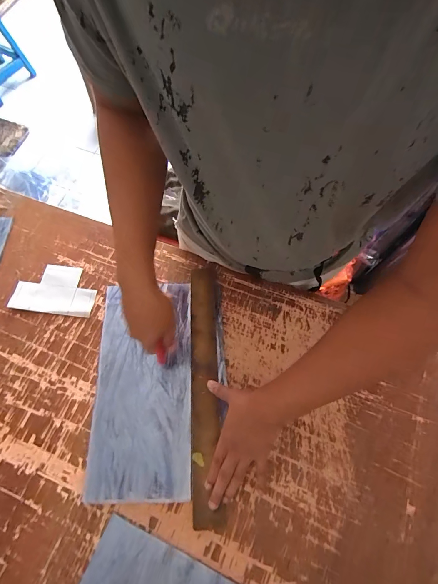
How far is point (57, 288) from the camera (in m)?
0.622
